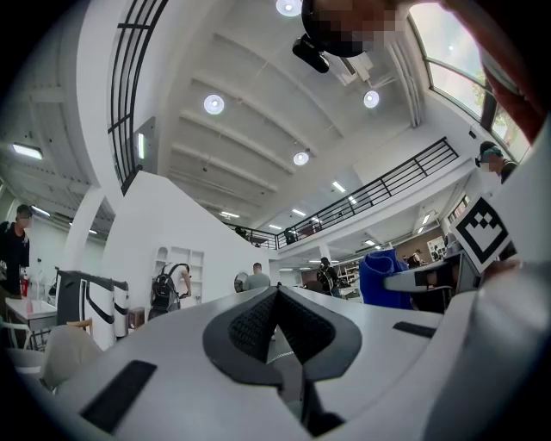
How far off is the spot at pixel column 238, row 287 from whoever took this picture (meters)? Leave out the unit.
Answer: 2.887
